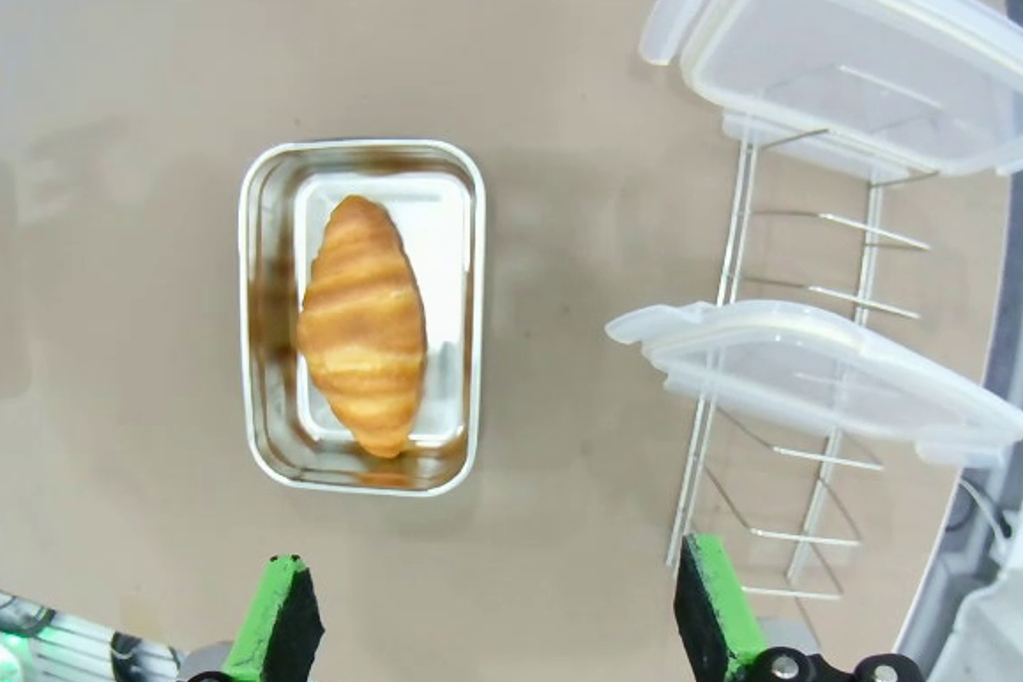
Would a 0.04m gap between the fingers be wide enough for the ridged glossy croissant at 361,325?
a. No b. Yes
a
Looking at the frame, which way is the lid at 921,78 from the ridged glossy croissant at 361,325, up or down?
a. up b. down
a
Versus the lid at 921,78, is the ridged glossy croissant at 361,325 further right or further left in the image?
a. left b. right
a
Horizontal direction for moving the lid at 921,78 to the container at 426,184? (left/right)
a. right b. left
b
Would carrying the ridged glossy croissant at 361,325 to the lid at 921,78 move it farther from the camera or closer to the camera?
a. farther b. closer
b
